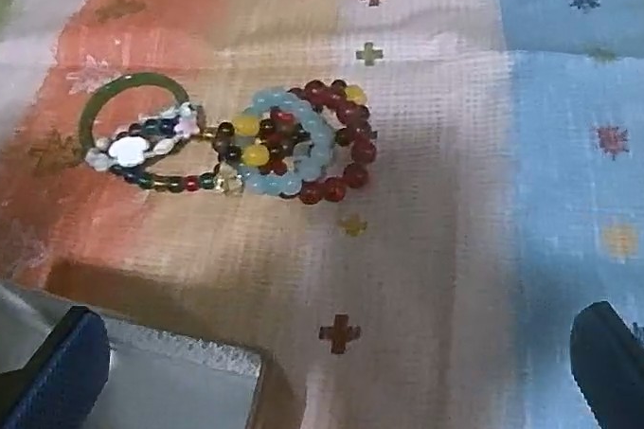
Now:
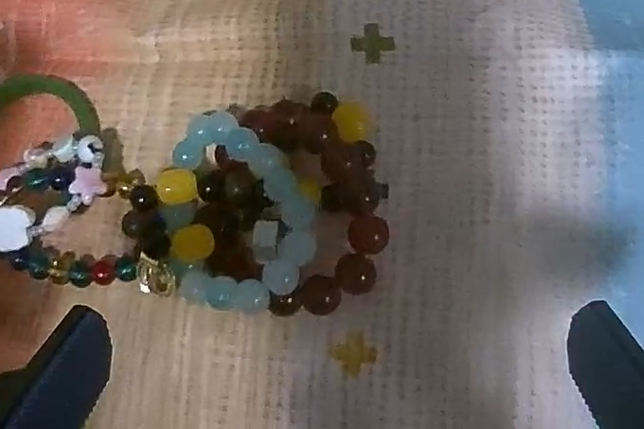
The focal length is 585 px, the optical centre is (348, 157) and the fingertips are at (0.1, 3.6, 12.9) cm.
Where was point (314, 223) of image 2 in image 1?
[331, 146]
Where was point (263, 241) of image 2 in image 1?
[300, 155]
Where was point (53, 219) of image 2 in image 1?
[162, 147]
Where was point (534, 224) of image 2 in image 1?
[469, 149]
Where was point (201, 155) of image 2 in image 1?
[261, 111]
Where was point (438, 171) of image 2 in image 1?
[409, 122]
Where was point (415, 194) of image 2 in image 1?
[394, 134]
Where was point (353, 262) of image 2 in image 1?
[354, 169]
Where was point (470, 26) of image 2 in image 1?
[430, 42]
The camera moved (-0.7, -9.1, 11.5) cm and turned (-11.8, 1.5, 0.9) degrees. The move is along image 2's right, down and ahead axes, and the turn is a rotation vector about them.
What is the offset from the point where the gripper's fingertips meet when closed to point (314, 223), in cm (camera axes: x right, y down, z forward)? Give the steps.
Match in image 1: (331, 146)
Lens distortion: small
Corrected for the turn = (331, 146) rotated by (11.8, -1.5, -0.9) degrees = (314, 24)
Shift in y = 24 - 223 = -199 px
Pixels from centre = 24 - 157 = -133 px
Depth = (focal length * move down - pixels from centre * move ahead) / shift = (585 * (-9.1) - (-133) * 11.5) / (-199) = (-5323.5 - (-1529.5)) / (-199) = -3794 / (-199) = 19.1 cm
Right of the camera = (x - centre x) * depth / focal length = (314 - 348) * 19.1 / 585 = -1.1 cm
Down from the camera = (y - centre y) * depth / focal length = (223 - 157) * 19.1 / 585 = 2.2 cm
From the fingertips = (right, down, depth) - fingertips = (-1.1, 2.2, 19.1) - (0.1, 3.6, 12.9) = (-1.2, -1.4, 6.2) cm
Would the fingertips close on that exact spot? no
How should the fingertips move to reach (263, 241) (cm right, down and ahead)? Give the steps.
Match in image 1: (300, 155)
Lens distortion: small
Corrected for the turn = (300, 155) rotated by (11.8, -1.5, -0.9) degrees = (282, 33)
Shift in y = 33 - 241 = -208 px
Pixels from centre = 33 - 157 = -124 px
Depth = (focal length * move down - pixels from centre * move ahead) / shift = (585 * (-9.1) - (-124) * 11.5) / (-208) = (-5323.5 - (-1426)) / (-208) = -3897.5 / (-208) = 18.7 cm
Right of the camera = (x - centre x) * depth / focal length = (263 - 348) * 18.7 / 585 = -2.7 cm
Down from the camera = (y - centre y) * depth / focal length = (241 - 157) * 18.7 / 585 = 2.7 cm
From the fingertips = (right, down, depth) - fingertips = (-2.7, 2.7, 18.7) - (0.1, 3.6, 12.9) = (-2.8, -0.9, 5.8) cm
Would the fingertips close on that exact spot? no
